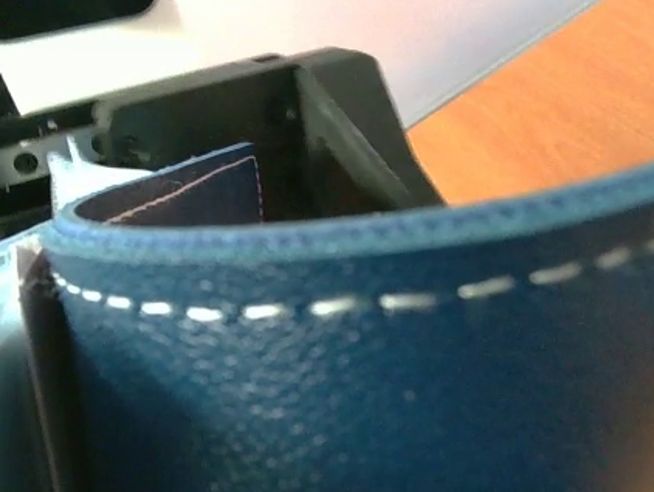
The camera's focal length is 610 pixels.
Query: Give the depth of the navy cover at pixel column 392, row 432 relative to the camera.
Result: about 0.050 meters
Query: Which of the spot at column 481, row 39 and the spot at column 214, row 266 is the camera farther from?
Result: the spot at column 481, row 39
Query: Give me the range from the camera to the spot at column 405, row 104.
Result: about 0.775 meters
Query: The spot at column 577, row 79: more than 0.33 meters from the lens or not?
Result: yep
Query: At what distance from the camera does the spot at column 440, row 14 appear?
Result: about 0.717 meters
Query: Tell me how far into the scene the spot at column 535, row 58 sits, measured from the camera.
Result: about 0.678 meters
